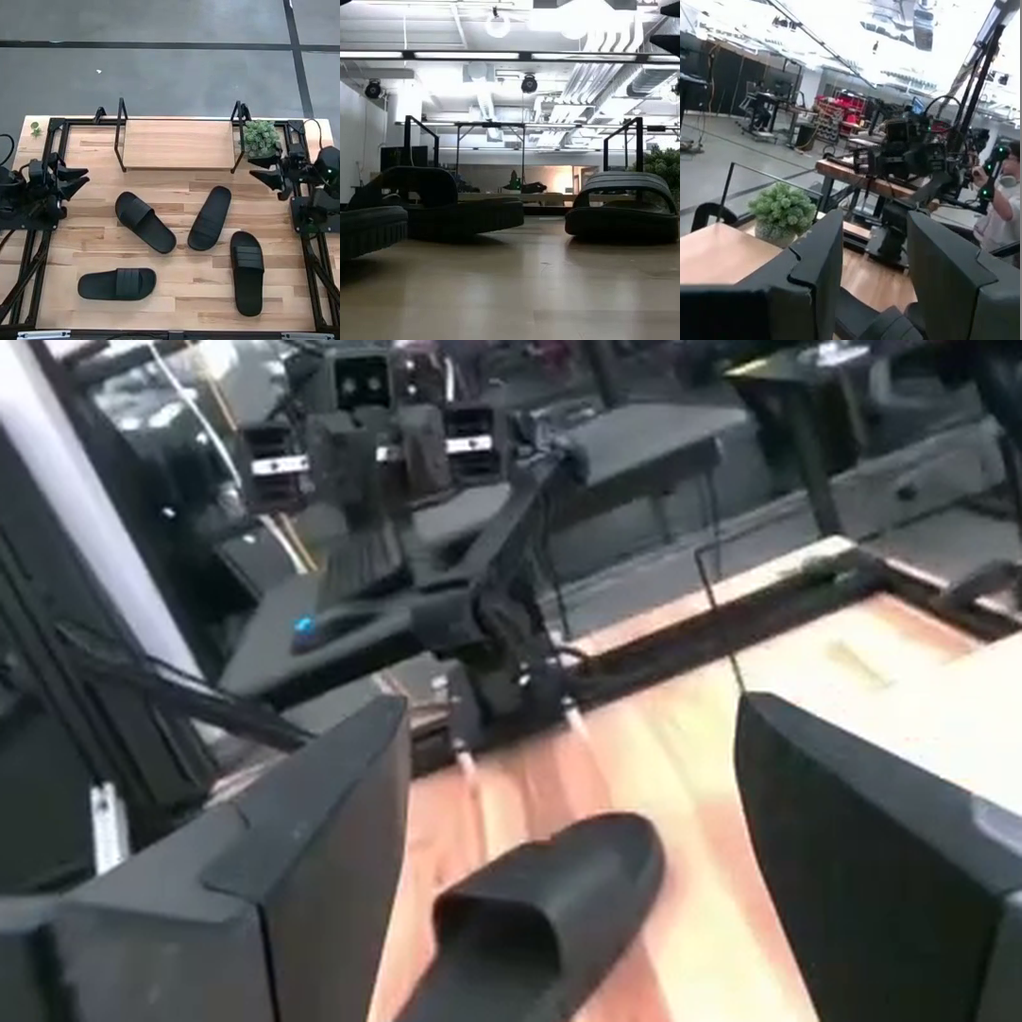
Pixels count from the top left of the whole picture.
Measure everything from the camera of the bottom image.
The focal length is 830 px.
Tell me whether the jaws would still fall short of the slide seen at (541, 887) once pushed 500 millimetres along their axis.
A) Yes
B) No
B
